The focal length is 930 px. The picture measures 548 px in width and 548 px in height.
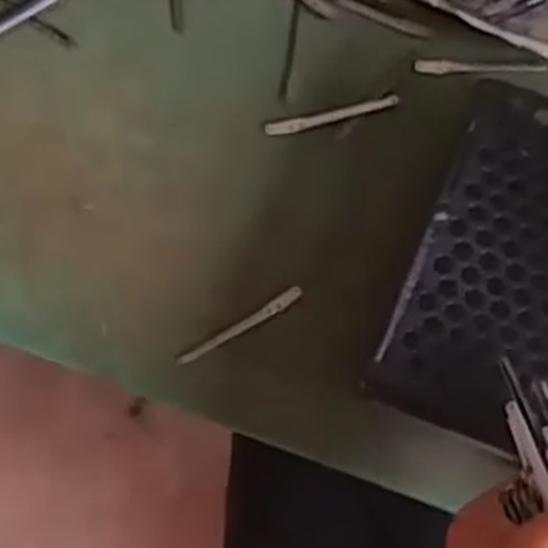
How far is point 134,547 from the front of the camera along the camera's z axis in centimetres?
99.7

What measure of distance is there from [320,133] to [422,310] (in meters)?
0.135

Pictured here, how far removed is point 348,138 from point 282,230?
0.188 ft

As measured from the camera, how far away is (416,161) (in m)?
0.469

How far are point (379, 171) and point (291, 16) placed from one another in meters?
0.097

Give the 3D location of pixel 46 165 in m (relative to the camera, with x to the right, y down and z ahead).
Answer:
(-0.112, -0.052, 0.493)

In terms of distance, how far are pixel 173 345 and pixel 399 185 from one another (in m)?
0.135

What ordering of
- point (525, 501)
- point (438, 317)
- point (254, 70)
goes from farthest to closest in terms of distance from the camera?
point (254, 70)
point (438, 317)
point (525, 501)

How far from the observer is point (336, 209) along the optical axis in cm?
46.8

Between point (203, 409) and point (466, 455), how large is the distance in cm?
12.5

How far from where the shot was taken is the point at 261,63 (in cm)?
49.6

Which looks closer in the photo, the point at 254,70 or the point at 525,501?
the point at 525,501

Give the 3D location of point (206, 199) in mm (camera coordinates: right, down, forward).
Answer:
(-32, -35, 477)

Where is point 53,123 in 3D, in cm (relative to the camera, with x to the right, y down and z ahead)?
(-11.0, -7.4, 50.0)

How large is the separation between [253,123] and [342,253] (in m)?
0.082

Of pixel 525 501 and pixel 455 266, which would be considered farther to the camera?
pixel 455 266

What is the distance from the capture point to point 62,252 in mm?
478

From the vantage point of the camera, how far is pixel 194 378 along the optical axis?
44.6cm

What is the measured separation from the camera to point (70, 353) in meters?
0.455

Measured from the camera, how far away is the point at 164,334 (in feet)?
1.488

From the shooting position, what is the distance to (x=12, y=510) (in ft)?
3.378

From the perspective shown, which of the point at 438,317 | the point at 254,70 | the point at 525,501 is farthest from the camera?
the point at 254,70
